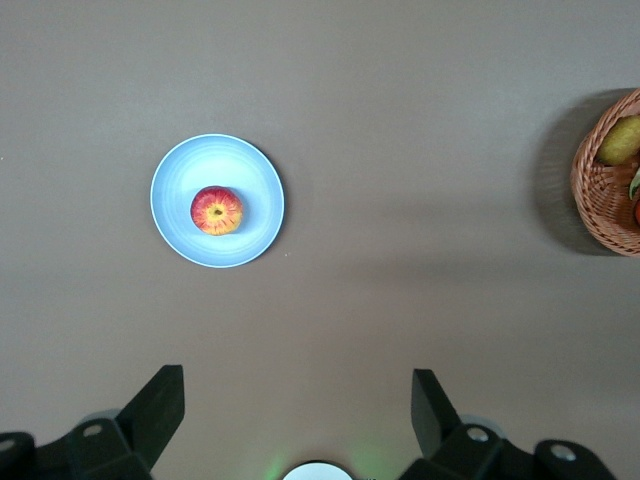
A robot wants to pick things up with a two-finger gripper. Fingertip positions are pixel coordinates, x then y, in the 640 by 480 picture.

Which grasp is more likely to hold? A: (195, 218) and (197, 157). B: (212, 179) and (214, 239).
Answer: B

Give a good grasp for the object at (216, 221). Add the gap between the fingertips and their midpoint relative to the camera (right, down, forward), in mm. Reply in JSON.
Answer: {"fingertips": [[204, 181], [233, 236]], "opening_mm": 90, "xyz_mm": [-151, -51, 565]}

